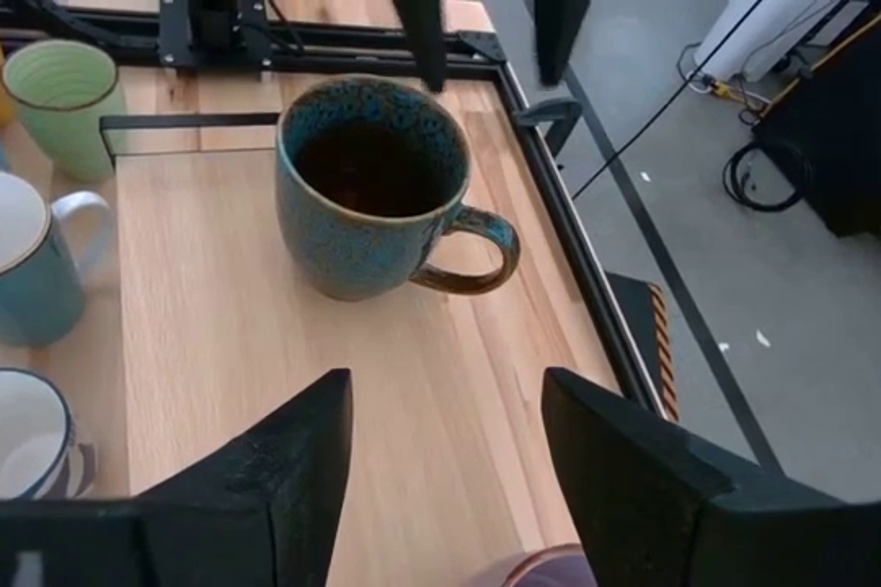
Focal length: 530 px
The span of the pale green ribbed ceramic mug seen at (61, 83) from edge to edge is 8.5 cm.
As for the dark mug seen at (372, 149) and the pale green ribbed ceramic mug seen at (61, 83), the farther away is the pale green ribbed ceramic mug.
